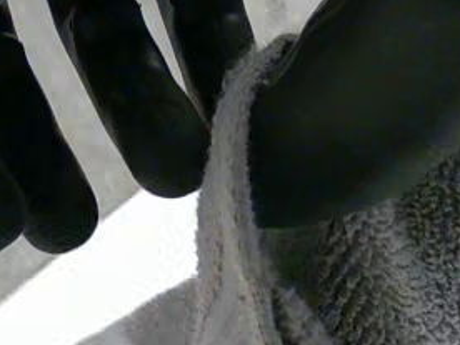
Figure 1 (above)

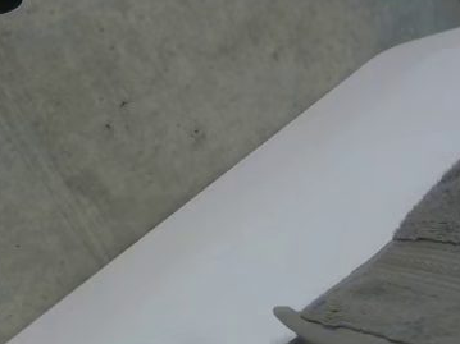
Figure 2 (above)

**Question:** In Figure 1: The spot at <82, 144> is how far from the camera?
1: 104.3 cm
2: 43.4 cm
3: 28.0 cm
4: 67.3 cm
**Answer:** 4

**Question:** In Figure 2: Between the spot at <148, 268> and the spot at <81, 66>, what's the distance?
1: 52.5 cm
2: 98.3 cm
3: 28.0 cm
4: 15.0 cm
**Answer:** 3

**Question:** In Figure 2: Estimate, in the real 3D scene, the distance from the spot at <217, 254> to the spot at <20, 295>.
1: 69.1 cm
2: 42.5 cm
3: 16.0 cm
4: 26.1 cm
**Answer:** 4

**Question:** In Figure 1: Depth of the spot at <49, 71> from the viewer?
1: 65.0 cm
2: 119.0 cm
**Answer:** 1

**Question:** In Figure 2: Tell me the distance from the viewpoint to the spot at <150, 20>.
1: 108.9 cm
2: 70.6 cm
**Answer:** 2

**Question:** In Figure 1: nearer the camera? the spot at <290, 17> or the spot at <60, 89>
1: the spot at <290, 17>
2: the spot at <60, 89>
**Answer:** 2

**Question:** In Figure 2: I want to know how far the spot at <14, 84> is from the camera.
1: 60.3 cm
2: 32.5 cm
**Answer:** 1

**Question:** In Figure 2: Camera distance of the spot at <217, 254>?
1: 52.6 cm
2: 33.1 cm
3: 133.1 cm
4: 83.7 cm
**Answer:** 1

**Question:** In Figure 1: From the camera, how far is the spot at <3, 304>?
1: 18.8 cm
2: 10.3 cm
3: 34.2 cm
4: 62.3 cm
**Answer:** 4

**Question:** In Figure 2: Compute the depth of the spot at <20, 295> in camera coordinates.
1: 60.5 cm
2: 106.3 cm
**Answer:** 1

